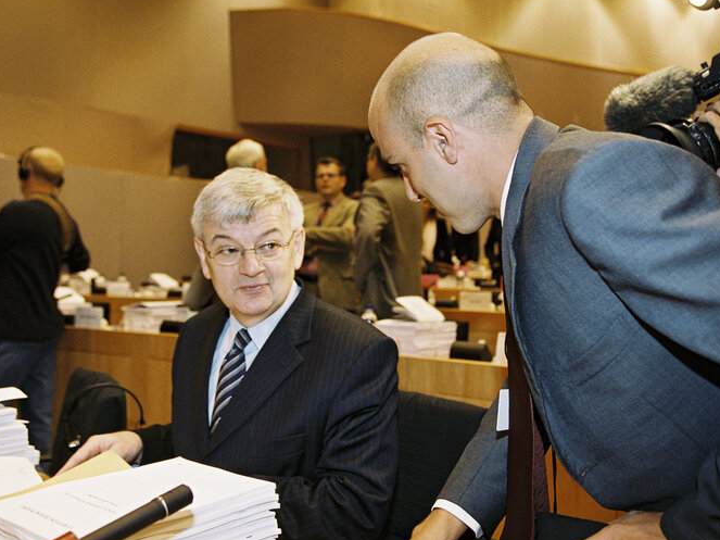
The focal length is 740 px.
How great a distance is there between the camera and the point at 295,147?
10.8m

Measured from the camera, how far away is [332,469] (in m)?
1.55

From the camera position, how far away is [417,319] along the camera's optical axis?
310cm

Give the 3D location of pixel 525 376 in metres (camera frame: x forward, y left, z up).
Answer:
(1.15, -0.25, -0.16)

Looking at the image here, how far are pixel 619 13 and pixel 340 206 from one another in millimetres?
8785

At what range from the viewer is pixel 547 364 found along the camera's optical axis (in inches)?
41.4

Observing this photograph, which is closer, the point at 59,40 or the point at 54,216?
the point at 54,216

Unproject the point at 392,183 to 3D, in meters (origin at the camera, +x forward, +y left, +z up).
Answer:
(4.31, -0.19, 0.50)

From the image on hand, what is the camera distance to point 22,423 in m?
1.69

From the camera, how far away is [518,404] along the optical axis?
118 cm

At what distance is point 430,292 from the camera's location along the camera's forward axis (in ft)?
21.1

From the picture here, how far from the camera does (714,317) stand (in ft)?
2.87

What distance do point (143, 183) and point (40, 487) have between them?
8.09m

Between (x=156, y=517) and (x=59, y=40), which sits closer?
(x=156, y=517)

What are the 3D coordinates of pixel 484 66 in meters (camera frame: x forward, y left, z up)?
(1.15, -0.19, 0.31)

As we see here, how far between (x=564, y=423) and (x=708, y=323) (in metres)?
0.27

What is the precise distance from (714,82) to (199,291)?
8.89ft

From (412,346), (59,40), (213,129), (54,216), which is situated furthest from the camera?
(213,129)

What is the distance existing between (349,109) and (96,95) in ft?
10.4

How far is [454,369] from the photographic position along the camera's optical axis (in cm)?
290

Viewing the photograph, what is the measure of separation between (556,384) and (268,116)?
9318 millimetres

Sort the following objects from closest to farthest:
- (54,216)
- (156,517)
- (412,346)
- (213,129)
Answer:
(156,517), (412,346), (54,216), (213,129)

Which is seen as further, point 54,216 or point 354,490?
point 54,216
